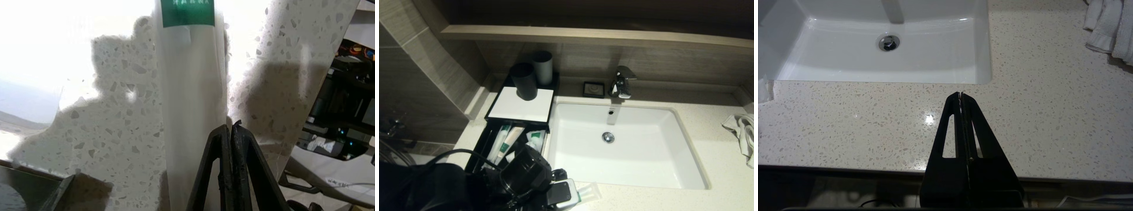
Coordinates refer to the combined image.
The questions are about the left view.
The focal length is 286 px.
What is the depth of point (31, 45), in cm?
13.1
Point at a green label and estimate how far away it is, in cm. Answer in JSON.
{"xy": [188, 8], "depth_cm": 12.1}
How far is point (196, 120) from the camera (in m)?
0.137
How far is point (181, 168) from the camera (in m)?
0.147
